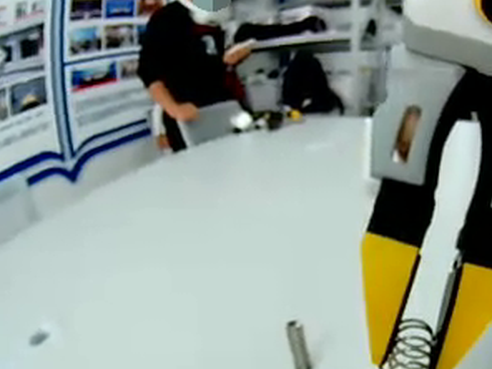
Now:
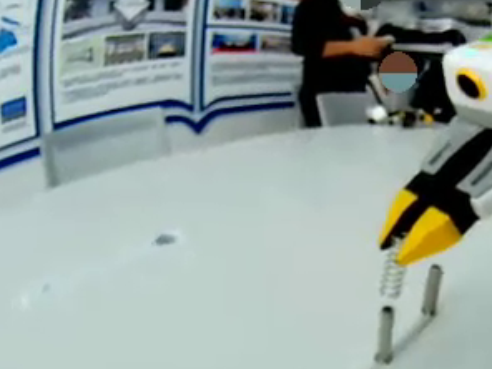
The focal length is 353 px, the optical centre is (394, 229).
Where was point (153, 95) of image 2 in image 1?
[25, 152]
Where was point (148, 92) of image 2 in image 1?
[19, 150]
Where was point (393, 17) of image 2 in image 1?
[251, 15]
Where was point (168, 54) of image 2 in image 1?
[31, 104]
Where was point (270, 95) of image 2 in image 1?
[136, 123]
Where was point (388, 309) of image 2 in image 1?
out of view
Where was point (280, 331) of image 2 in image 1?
out of view
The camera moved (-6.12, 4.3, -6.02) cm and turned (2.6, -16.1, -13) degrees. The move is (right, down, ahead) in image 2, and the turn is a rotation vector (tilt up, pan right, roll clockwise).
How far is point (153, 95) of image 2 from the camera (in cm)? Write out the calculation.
Match in image 1: (25, 152)
Lens distortion: too large to triangulate
Depth by eye ~ 165.6 cm
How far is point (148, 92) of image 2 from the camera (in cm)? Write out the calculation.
Match in image 1: (19, 150)
Lens distortion: too large to triangulate
Depth by eye ~ 162.0 cm
